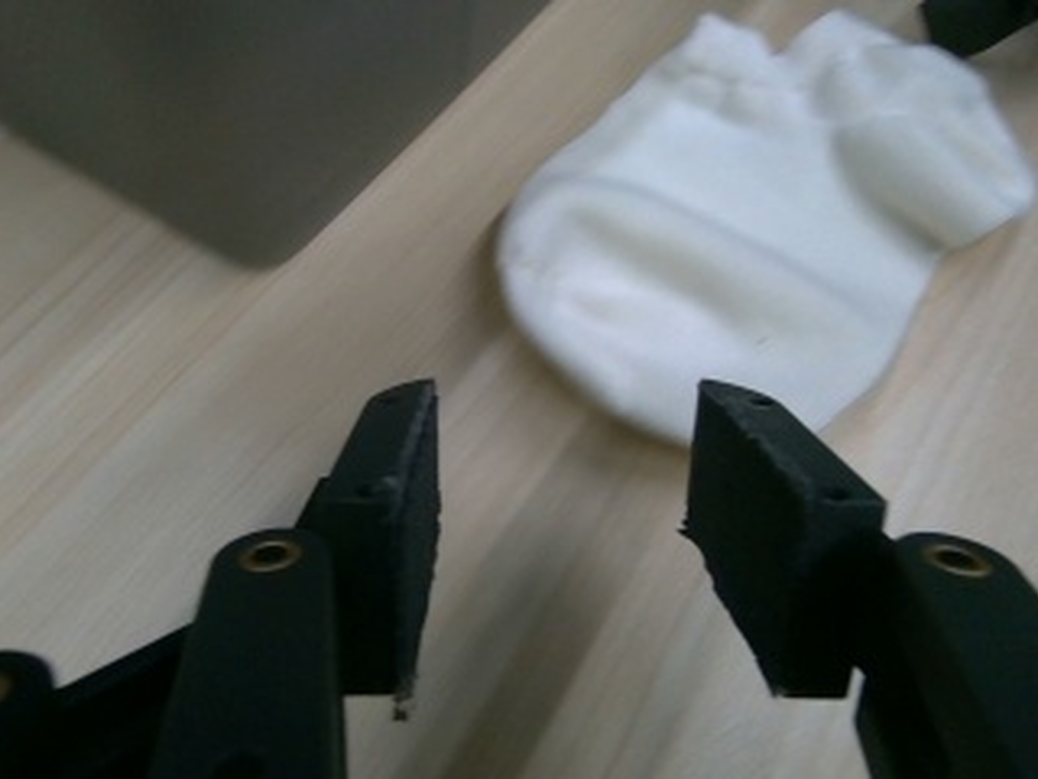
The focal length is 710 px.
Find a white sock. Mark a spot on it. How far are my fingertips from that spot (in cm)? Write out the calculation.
Where the fingertips would meet: pixel (566, 436), depth ≈ 11.4 cm
White sock: pixel (728, 235), depth ≈ 14.6 cm
Forward = object depth - fingertip depth = 14.6 - 11.4 = 3.2 cm
Right of the fingertips ≈ 3.6 cm
Down from the fingertips ≈ -4.0 cm
Total distance = √(forward² + right² + down²) = √(3.2² + 3.6² + (-4.0)²) = 6.3 cm
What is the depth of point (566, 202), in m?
0.14
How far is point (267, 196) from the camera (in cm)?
13.0
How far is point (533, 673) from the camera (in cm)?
12.2
